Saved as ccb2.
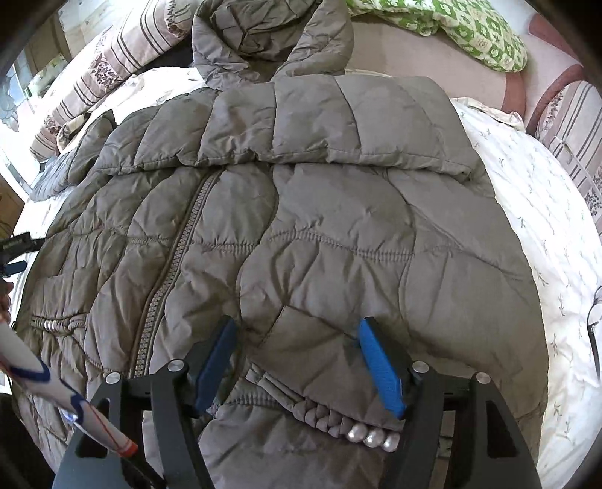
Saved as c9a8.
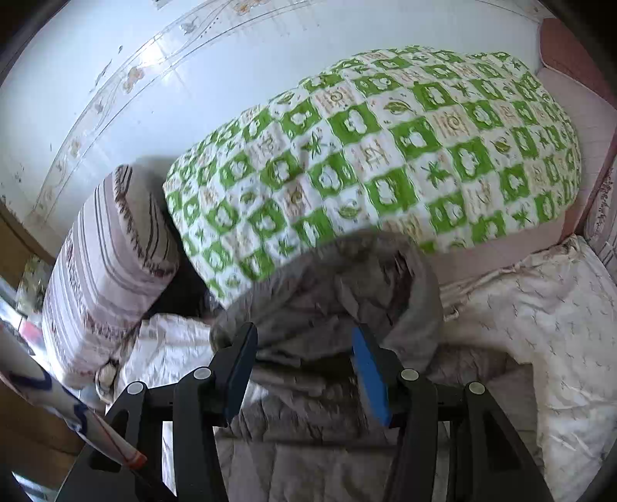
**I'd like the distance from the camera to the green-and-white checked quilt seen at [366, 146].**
The depth of the green-and-white checked quilt seen at [366, 146] is 19.0 centimeters.

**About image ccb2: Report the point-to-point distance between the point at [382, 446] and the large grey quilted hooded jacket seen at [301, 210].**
The point at [382, 446] and the large grey quilted hooded jacket seen at [301, 210] are 15.5 centimeters apart.

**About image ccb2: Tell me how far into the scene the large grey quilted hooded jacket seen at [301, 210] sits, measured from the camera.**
By my estimate, the large grey quilted hooded jacket seen at [301, 210] is 15.8 centimeters from the camera.

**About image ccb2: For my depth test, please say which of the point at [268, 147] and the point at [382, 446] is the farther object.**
Between the point at [268, 147] and the point at [382, 446], the one lying at greater depth is the point at [268, 147].

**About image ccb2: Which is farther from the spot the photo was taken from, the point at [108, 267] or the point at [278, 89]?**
From the camera's viewpoint, the farther of the point at [108, 267] and the point at [278, 89] is the point at [278, 89].

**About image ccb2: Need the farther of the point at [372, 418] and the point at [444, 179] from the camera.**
Between the point at [372, 418] and the point at [444, 179], the object deeper in the scene is the point at [444, 179].

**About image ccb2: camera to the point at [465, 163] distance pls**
The photo places the point at [465, 163] at a depth of 15.2 centimeters.

